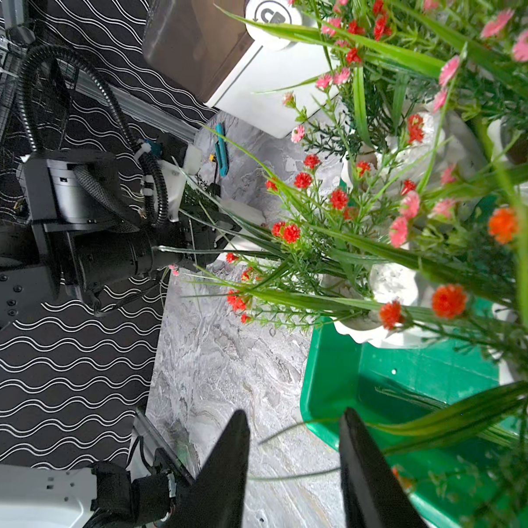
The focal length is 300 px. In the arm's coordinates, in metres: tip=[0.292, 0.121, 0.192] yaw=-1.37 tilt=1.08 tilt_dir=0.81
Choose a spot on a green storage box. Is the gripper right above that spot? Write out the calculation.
Green storage box: at (359, 376)
Where the gripper would land: (485, 400)
Error right in the picture ≈ -0.108 m
Error up in the picture ≈ 0.014 m
Picture right, in the arm's axes = (cos(yaw), sin(yaw)) = (cos(-1.37), sin(-1.37)) = (0.199, -0.980)
Picture up, in the arm's axes = (-sin(yaw), cos(yaw)) = (0.980, 0.199)
Move = error right × picture right + error up × picture up = -0.108 × (0.199, -0.980) + 0.014 × (0.980, 0.199) = (-0.008, 0.109) m
Goal = tip + move = (0.292, 0.121) + (-0.008, 0.109) = (0.284, 0.230) m
Length of the move = √((-0.008)² + 0.109²) = 0.109 m
Lined up (within 0.02 m)? 0.109 ≥ 0.02, so no
